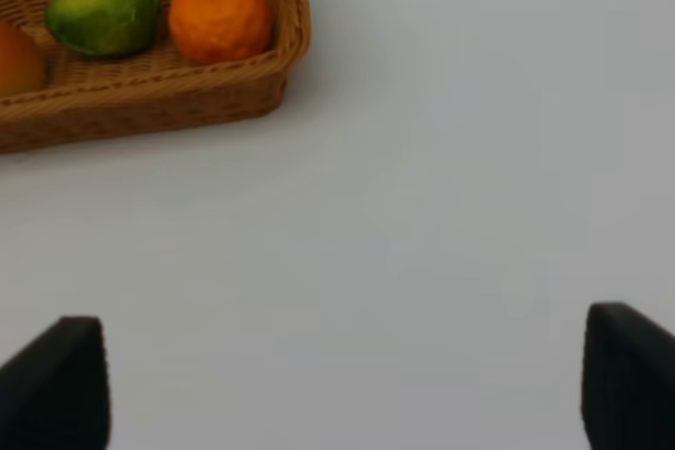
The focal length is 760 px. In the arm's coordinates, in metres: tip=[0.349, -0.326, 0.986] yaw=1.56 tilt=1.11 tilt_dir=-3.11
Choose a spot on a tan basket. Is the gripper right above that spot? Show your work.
Tan basket: at (107, 107)
Where the gripper would land: below the image
Gap right in the image ≈ -0.166 m
Gap up in the image ≈ 0.308 m
Image right, in the arm's axes = (cos(yaw), sin(yaw)) = (cos(1.56), sin(1.56)) = (0.011, 1.000)
Image up, in the arm's axes = (-sin(yaw), cos(yaw)) = (-1.000, 0.011)
Move = gap right * image right + gap up * image up = -0.166 * (0.011, 1.000) + 0.308 * (-1.000, 0.011) = (-0.310, -0.163) m
Target = tip + move = (0.349, -0.326) + (-0.310, -0.163) = (0.039, -0.489) m
Distance to move = sqrt((-0.310)^2 + (-0.163)^2) = 0.350 m
Lined up (within 0.02 m)? 0.350 >= 0.02, so no
